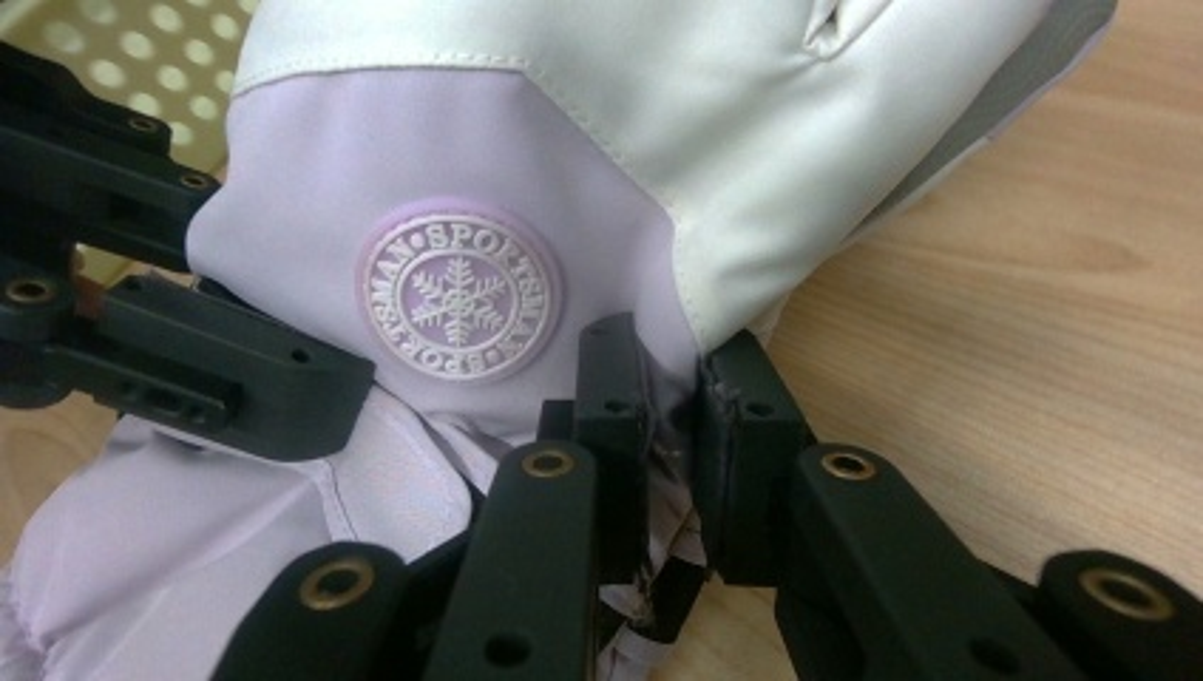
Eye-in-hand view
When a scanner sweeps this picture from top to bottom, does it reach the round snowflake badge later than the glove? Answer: Yes.
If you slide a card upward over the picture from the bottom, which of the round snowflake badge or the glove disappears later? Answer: The glove.
